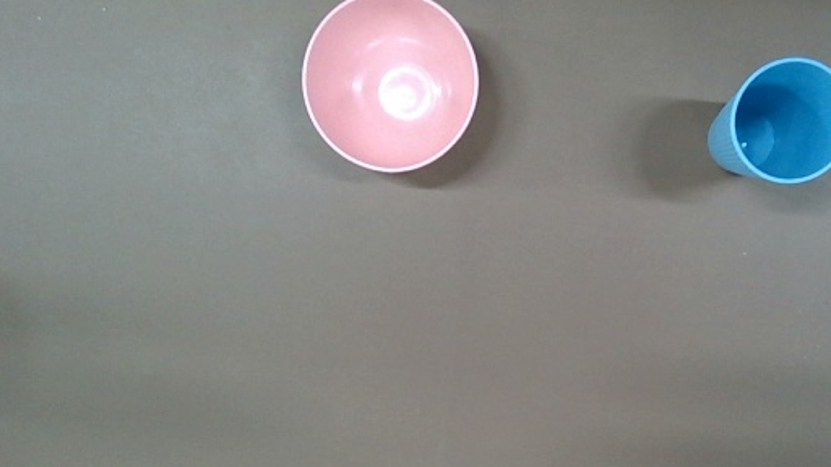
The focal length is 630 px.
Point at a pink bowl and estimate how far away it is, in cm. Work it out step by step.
Location: (390, 73)
Edge pixels: (327, 17), (454, 144)
Apparent size = sqrt((454 - 327)^2 + (144 - 17)^2) = 180 px
Actual size: about 13.5 cm
Depth = focal length * actual size / apparent size = 630 * 13.5 / 180 = 47.2 cm
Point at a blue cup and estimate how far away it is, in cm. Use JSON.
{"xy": [784, 130], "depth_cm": 50.1}
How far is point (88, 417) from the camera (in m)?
0.577
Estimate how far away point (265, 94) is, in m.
0.533
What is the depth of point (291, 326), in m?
0.558
